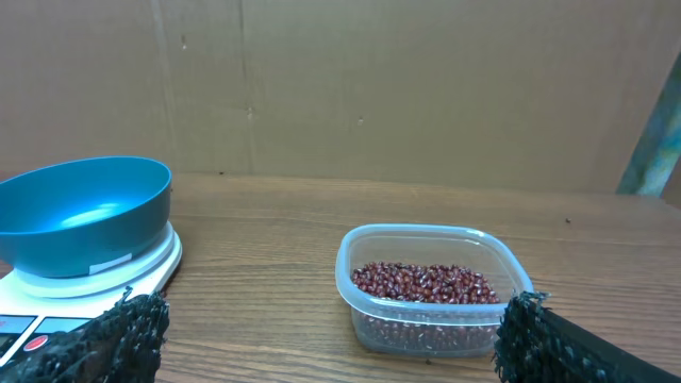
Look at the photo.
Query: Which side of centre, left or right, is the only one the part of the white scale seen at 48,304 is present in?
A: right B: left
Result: B
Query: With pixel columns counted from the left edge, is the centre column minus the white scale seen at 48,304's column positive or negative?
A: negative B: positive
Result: B
